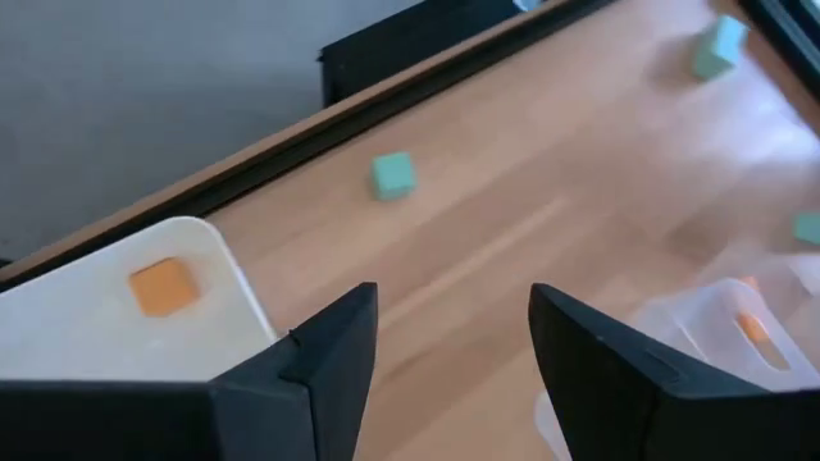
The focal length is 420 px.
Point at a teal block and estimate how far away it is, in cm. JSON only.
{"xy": [393, 170], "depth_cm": 34.9}
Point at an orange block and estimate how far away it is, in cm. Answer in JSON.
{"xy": [163, 283], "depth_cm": 28.7}
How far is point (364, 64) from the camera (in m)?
0.82
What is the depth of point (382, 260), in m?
0.36
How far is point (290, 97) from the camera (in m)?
1.26
